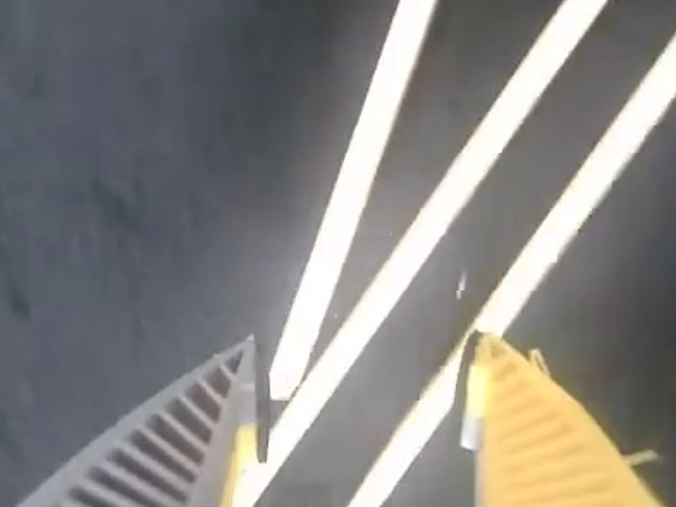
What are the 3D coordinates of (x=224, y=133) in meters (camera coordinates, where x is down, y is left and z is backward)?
(-0.023, 0.021, -0.147)

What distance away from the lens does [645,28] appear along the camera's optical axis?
0.429 feet

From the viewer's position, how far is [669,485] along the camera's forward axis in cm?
15.2

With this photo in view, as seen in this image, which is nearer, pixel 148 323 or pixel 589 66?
pixel 589 66

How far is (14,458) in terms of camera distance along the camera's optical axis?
0.573 feet

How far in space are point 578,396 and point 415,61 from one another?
0.071 m

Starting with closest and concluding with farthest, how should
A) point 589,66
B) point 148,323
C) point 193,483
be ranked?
point 193,483, point 589,66, point 148,323

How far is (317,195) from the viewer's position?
0.147m

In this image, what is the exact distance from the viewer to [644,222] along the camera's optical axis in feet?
0.458

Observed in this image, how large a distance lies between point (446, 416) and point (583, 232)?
0.045 m

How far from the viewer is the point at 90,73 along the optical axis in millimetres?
148

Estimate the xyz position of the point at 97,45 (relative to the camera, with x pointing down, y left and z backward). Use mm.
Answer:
(-39, 45, -146)

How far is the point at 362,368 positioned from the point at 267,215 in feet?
0.118

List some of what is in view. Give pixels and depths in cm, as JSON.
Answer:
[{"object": "loose chopsticks", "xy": [501, 138], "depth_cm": 14.0}]

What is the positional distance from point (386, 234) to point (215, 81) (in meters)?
0.042

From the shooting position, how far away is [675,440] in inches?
5.90

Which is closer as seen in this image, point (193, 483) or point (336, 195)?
point (193, 483)

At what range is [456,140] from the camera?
141mm
